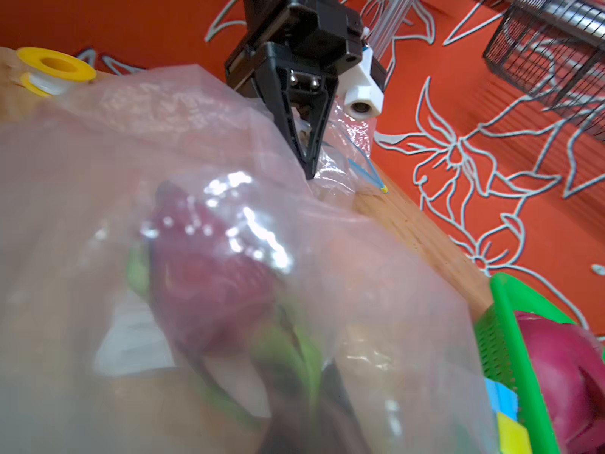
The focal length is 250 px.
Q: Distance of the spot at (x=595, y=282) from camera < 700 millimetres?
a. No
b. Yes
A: b
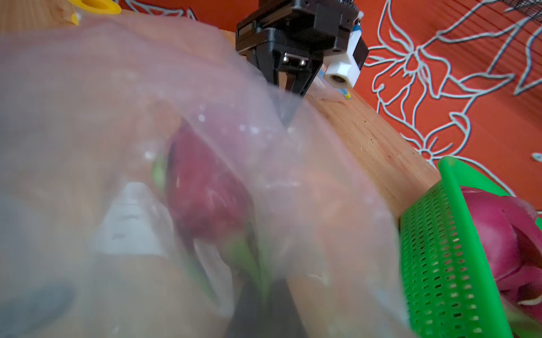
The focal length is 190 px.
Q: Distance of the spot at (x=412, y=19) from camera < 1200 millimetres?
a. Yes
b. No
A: a
